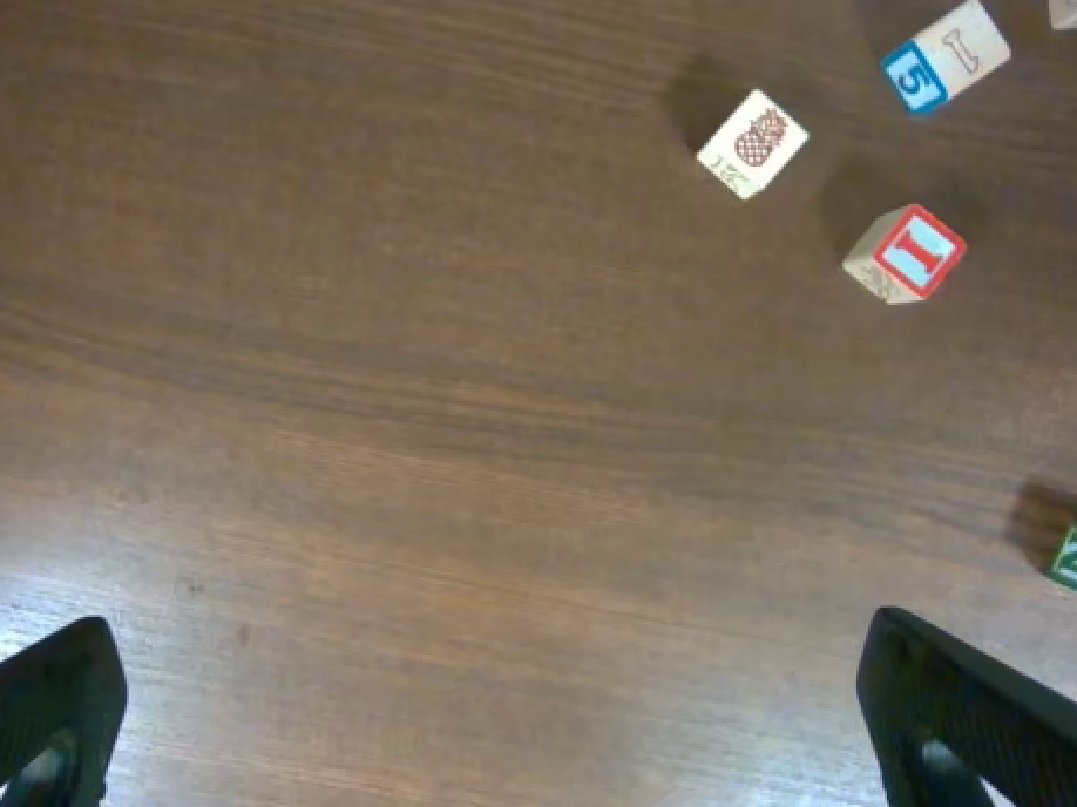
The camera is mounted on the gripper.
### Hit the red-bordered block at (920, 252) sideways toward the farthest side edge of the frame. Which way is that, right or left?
left

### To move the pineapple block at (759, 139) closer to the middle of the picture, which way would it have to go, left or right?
left

